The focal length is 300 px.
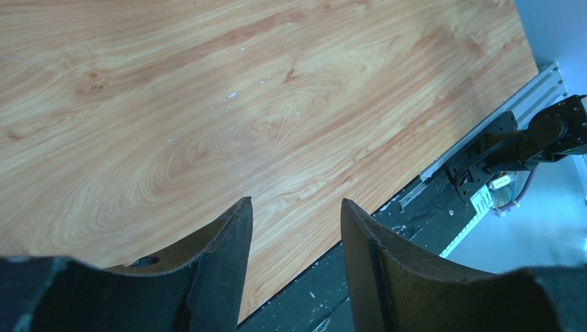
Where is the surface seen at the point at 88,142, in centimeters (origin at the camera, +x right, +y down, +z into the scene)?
(-18.6, -2.3, 26.2)

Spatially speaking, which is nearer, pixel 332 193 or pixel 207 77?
pixel 207 77

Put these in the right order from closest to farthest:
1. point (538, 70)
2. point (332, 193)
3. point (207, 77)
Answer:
point (207, 77) < point (332, 193) < point (538, 70)

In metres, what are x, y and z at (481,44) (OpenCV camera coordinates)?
(0.315, -0.215, 0.511)

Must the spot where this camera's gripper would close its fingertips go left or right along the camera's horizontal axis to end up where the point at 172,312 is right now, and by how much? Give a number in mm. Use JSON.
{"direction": "left", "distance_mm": 22}

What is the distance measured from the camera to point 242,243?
119 millimetres

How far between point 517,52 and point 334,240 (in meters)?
0.52

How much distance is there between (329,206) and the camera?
14.41 inches

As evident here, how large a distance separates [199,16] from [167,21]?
0.108 ft

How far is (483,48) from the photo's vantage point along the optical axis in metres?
0.51

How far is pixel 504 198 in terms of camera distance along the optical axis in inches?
20.05

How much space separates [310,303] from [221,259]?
0.29m

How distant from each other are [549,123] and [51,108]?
1.796 ft

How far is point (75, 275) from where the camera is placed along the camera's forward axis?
35mm

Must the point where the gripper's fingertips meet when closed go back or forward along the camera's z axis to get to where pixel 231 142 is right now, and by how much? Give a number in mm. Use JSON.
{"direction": "forward", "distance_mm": 168}

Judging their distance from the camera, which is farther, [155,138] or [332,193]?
[332,193]

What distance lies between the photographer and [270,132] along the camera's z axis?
1.104ft

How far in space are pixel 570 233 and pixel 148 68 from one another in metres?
0.80

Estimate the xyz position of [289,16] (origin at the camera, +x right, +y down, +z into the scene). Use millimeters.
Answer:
(-11, -181, 353)

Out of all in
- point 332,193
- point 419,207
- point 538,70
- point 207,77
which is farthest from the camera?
point 538,70

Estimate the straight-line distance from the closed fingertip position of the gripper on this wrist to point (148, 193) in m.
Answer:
0.19

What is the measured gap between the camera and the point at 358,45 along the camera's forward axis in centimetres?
39.5

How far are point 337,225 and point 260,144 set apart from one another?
138 mm

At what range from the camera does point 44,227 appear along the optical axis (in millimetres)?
246

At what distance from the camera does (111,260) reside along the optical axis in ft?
0.87

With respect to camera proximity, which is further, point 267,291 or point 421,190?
point 421,190

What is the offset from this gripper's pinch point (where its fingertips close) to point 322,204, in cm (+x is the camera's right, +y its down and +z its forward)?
(3.0, 2.5, 21.2)
